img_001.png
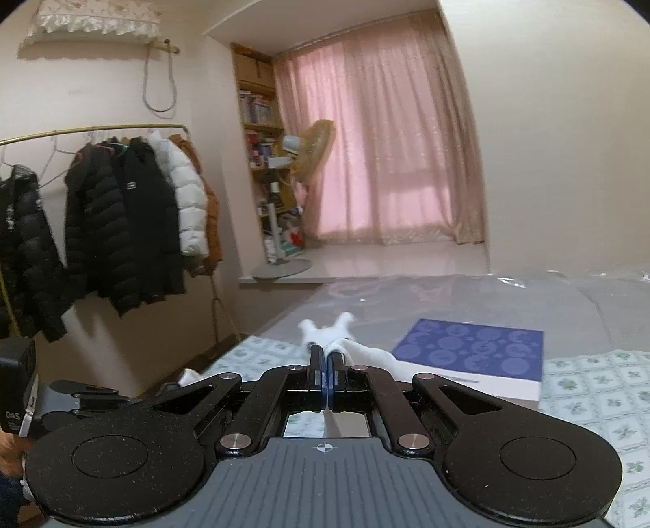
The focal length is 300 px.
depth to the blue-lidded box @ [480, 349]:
59.6 centimetres
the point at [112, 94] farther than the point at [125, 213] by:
23.8 centimetres
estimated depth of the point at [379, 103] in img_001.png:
187.4 centimetres
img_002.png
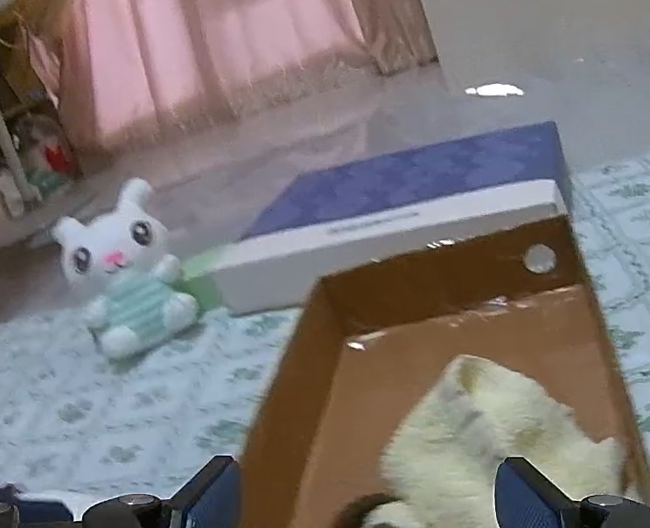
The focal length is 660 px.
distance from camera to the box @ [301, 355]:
47.2 centimetres
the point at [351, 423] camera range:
45.4 centimetres
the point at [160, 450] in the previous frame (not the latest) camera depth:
5.2 centimetres
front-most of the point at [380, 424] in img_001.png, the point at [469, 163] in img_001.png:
the point at [380, 424] in img_001.png
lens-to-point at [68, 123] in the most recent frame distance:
231.3 centimetres
